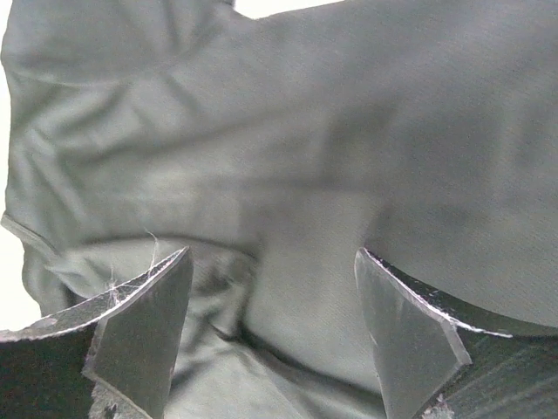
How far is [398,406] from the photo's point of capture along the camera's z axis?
0.324 feet

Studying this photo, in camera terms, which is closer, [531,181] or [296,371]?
[531,181]

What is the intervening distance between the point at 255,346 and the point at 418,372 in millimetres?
123

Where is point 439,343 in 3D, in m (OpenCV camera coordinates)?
(0.035, 0.029, 0.072)

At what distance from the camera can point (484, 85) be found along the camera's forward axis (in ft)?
0.398

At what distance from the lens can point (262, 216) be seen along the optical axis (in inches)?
6.77

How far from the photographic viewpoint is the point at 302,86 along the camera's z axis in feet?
0.490

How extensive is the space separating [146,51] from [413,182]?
0.151 m

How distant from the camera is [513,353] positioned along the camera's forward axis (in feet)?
0.164

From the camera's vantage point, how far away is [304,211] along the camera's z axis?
0.162 m

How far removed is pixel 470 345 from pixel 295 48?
0.130 meters

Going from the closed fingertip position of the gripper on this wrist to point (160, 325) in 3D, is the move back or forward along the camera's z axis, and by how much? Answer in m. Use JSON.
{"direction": "back", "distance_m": 0.040}

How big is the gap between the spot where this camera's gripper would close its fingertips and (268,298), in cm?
4.2

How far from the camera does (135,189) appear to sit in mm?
206

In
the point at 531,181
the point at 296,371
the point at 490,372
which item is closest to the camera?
the point at 490,372

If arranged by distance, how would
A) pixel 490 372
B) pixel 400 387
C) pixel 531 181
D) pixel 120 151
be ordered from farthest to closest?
1. pixel 120 151
2. pixel 531 181
3. pixel 400 387
4. pixel 490 372

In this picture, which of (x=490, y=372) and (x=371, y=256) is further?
(x=371, y=256)

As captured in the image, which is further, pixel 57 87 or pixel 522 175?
pixel 57 87

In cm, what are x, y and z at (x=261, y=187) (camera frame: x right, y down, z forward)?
(-0.8, -1.1, 16.9)

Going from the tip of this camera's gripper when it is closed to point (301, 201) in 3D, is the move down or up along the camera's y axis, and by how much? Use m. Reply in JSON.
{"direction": "up", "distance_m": 0.025}

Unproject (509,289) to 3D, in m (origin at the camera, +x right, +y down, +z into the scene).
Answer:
(0.091, 0.031, 0.132)

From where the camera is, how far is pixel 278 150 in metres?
0.161

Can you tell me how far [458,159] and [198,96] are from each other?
0.406 feet

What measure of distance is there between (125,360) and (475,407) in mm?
78

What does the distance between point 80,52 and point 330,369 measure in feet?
0.750

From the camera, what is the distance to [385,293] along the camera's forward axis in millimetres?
108

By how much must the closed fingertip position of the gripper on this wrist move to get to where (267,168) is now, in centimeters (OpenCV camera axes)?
(-0.3, -4.1, 1.6)
